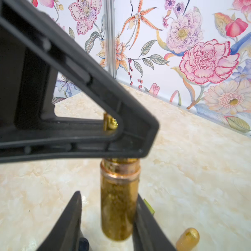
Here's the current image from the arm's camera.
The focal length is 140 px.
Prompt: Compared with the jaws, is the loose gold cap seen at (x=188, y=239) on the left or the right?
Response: right

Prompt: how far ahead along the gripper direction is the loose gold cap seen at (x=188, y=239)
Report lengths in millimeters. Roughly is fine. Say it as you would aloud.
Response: fifty millimetres

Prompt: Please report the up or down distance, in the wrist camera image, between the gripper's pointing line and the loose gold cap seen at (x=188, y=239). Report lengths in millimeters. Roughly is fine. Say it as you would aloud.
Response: one hundred forty-nine millimetres down

